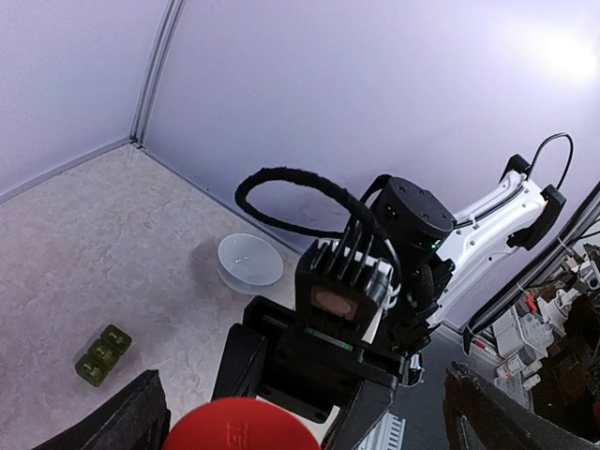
depth reading for the surface at (424, 381): 59.6cm
distance camera to the surface at (223, 193): 82.1cm
the surface at (454, 82) → the surface at (522, 185) length: 28.8cm
far object the surface at (94, 212) vs the surface at (522, 185): the surface at (94, 212)
